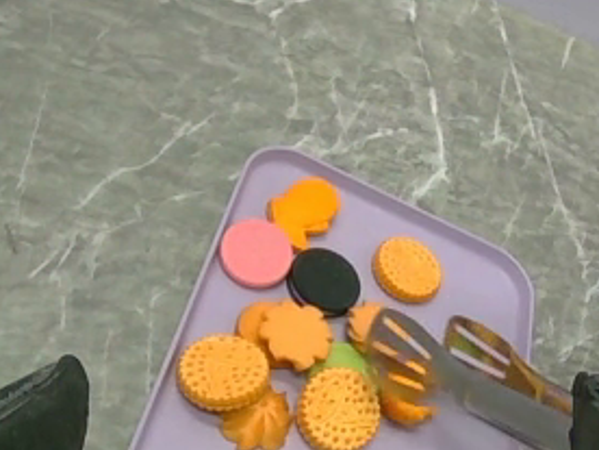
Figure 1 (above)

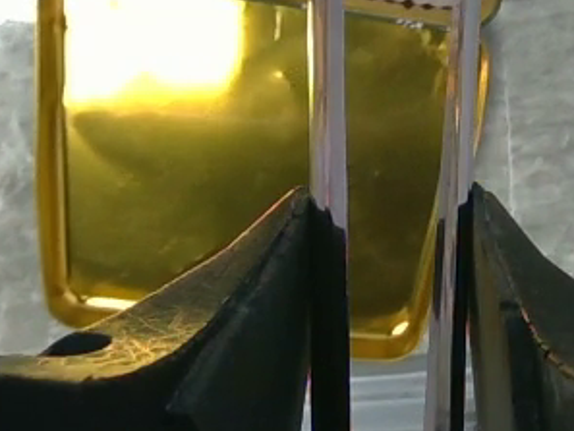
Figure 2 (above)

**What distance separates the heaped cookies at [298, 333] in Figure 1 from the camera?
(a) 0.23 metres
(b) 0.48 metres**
b

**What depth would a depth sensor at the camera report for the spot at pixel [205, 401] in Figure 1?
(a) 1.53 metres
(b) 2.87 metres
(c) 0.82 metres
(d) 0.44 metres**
d

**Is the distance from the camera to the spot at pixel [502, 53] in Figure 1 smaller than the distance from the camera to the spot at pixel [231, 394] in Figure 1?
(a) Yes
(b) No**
b

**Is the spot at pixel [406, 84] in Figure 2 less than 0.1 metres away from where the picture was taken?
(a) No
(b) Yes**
a

